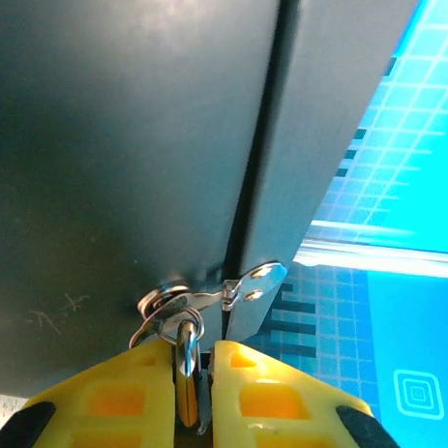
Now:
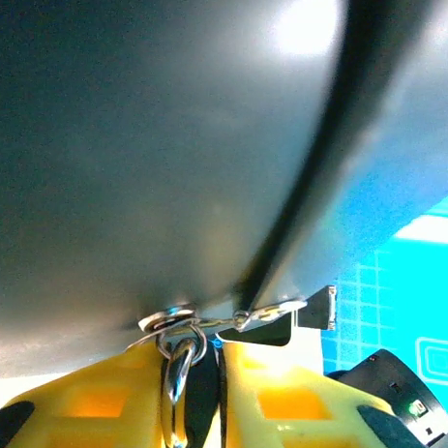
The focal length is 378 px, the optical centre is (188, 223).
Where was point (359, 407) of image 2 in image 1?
on the gripper
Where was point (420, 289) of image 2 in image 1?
[395, 322]
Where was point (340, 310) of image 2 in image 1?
[318, 344]
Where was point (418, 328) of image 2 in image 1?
[396, 361]
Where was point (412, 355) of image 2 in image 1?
[391, 388]
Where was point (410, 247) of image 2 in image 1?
[384, 280]
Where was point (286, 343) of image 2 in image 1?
hidden
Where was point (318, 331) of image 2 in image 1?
hidden
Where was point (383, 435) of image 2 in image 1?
on the gripper
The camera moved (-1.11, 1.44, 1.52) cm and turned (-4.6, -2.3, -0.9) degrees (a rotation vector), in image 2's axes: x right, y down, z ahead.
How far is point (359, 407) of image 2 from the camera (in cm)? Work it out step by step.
Match in image 1: it moves with the camera, so can't triangulate
Estimated depth ~ 6.0 cm
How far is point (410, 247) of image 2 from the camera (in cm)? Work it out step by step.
Match in image 1: (384, 280)
Lens distortion: small
With the camera's turn undone = (384, 280) rotated by (4.6, 2.3, 0.9) degrees = (401, 253)
Shift in x = 401 - 410 = -9 px, too small to triangulate
Estimated depth ~ 74.8 cm
